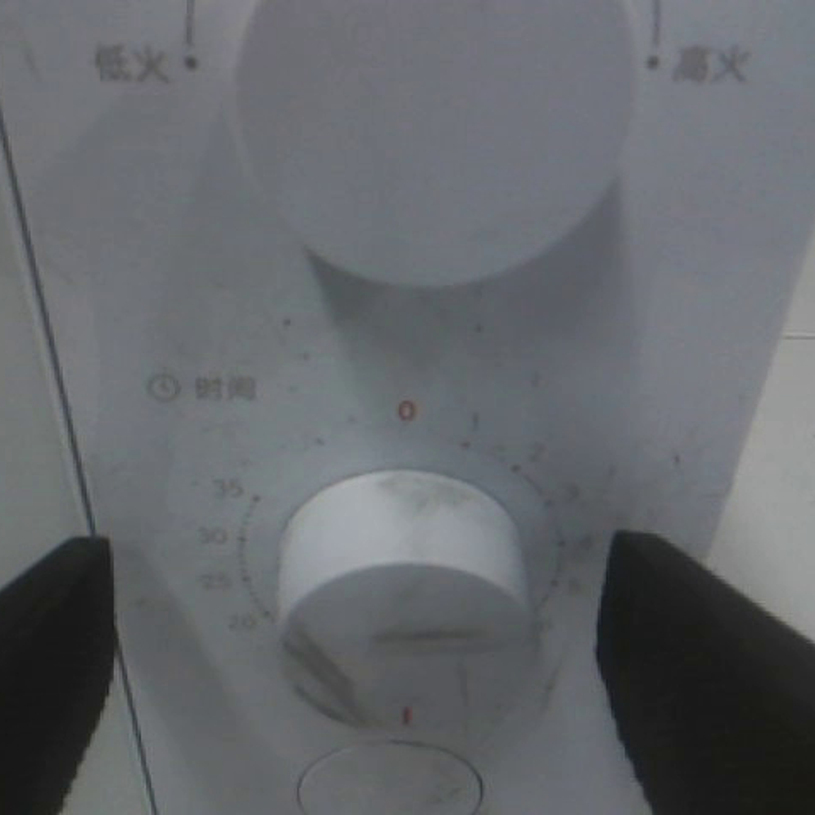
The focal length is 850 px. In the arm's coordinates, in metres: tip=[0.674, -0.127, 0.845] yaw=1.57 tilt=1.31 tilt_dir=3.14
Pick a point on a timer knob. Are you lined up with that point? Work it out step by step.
Timer knob: pixel (401, 584)
Where the gripper would land if it went straight down: (360, 595)
Offset right in the image ~ 0.005 m
Offset up in the image ~ -0.006 m
Image right, in the arm's axes = (cos(yaw), sin(yaw)) = (cos(1.57), sin(1.57)) = (0.001, 1.000)
Image up, in the arm's axes = (-sin(yaw), cos(yaw)) = (-1.000, 0.001)
Move = offset right * image right + offset up * image up = 0.005 * (0.001, 1.000) + (-0.006) * (-1.000, 0.001) = (0.006, 0.005) m
Goal = tip + move = (0.674, -0.127) + (0.006, 0.005) = (0.680, -0.122) m
Distance to move = sqrt(0.006**2 + 0.005**2) = 0.008 m
Lined up (within 0.02 m)? 0.008 < 0.02, so yes
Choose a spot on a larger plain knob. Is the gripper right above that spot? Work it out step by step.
Larger plain knob: pixel (437, 126)
Where the gripper would land if it went straight down: (360, 595)
Offset right in the image ~ 0.004 m
Offset up in the image ~ -0.004 m
Image right, in the arm's axes = (cos(yaw), sin(yaw)) = (cos(1.57), sin(1.57)) = (0.001, 1.000)
Image up, in the arm's axes = (-sin(yaw), cos(yaw)) = (-1.000, 0.001)
Move = offset right * image right + offset up * image up = 0.004 * (0.001, 1.000) + (-0.004) * (-1.000, 0.001) = (0.004, 0.004) m
Goal = tip + move = (0.674, -0.127) + (0.004, 0.004) = (0.678, -0.123) m
Distance to move = sqrt(0.004**2 + 0.004**2) = 0.006 m
Lined up (within 0.02 m)? 0.006 < 0.02, so yes
